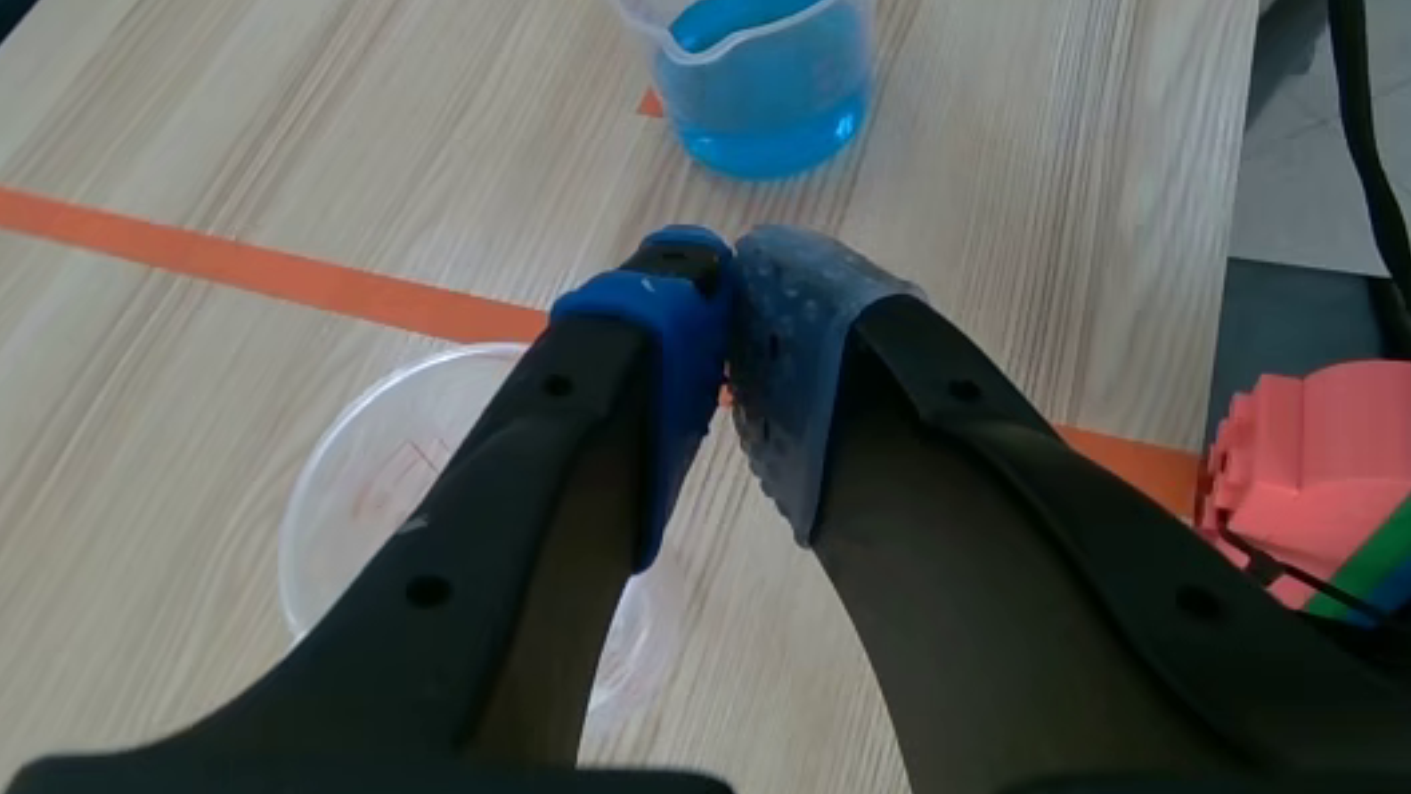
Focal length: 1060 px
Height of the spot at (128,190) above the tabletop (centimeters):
0.0
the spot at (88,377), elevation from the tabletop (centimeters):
0.0
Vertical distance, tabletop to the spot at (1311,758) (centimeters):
24.7
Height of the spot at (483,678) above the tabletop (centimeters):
25.1
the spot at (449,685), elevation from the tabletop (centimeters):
25.2
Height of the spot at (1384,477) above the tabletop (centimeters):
5.2
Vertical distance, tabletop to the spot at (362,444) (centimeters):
7.8
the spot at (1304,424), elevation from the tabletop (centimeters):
4.1
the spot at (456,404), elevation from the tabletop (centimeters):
7.0
